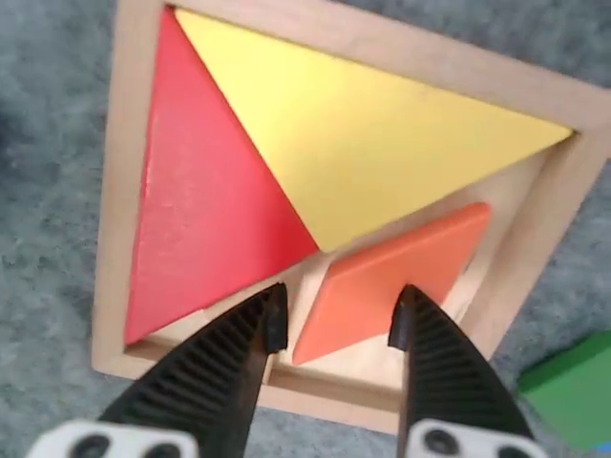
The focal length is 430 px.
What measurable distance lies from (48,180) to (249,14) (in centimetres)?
7.4

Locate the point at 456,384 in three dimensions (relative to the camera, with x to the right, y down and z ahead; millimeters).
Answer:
(29, 32, 88)

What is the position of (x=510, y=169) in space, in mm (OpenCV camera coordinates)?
(53, -16, 118)

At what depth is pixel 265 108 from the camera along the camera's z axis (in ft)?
0.341

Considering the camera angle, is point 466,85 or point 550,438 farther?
point 550,438

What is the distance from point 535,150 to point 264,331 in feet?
0.267

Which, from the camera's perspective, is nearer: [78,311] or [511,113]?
[511,113]

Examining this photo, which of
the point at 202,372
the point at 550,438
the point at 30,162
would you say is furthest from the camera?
the point at 550,438

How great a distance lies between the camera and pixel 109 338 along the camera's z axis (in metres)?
0.134

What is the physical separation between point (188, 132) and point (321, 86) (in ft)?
0.113

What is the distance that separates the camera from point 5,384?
0.154 metres

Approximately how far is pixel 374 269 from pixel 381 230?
11 mm

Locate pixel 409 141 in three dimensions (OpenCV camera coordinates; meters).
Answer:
(0.023, -0.022, 0.106)

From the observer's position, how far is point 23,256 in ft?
0.433

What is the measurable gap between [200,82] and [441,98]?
5.7 centimetres

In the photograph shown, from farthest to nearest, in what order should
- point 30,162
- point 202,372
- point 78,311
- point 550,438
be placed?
point 550,438 → point 78,311 → point 30,162 → point 202,372

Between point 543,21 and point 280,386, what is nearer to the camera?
point 543,21

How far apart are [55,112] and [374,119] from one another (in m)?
0.084

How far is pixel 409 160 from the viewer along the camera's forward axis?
0.356ft

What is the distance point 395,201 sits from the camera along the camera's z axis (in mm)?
113

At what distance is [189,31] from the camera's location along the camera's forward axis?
9.8cm

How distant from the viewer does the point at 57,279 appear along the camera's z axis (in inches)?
5.33

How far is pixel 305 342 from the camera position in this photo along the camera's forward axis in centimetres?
13.6
